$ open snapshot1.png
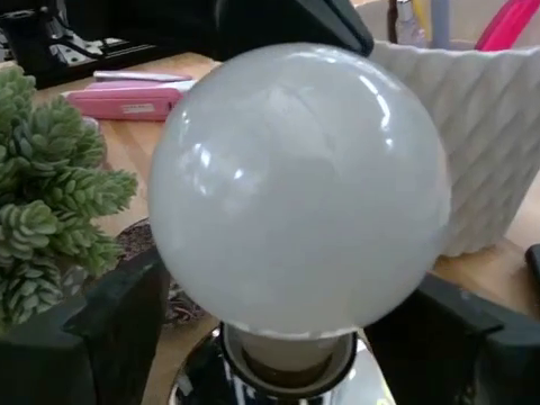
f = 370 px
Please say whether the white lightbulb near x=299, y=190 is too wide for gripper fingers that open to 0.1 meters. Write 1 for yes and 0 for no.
0

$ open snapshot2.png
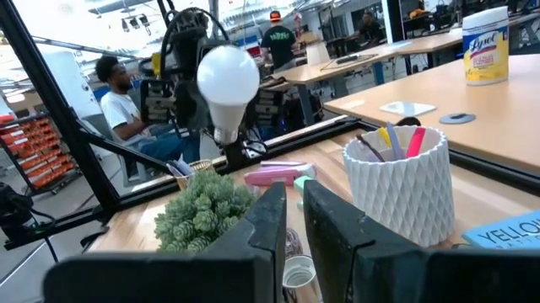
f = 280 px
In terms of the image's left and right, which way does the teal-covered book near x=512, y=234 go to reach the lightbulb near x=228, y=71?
left

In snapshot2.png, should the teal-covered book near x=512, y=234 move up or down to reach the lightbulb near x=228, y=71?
up

